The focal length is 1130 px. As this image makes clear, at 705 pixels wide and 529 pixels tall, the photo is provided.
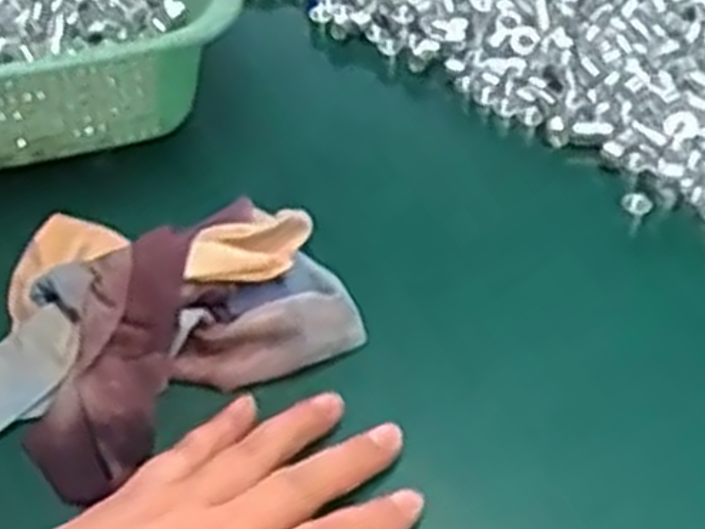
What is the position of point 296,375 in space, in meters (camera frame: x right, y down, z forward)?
(-0.023, 0.044, 0.454)

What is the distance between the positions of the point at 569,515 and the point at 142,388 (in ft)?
0.551

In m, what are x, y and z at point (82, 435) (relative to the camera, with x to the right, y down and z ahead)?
(-0.105, 0.067, 0.431)

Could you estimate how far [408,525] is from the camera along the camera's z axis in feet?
1.332

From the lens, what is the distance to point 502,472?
1.389 ft

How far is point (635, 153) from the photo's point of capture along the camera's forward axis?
53.7 cm

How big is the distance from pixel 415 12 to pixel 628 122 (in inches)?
4.94

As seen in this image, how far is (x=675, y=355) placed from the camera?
468 mm

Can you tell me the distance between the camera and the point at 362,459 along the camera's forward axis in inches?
16.44

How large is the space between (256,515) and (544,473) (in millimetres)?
108

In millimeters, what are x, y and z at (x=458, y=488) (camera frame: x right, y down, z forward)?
(38, 81, 419)

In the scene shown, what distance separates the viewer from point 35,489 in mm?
440

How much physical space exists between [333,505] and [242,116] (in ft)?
0.842

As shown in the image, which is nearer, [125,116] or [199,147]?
[125,116]

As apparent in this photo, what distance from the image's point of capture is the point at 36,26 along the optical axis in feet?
1.786

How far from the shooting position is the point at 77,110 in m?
0.492

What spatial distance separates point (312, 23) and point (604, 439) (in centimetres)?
28.7

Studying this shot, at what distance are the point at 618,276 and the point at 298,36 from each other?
0.224 metres

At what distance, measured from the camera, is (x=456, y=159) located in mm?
548
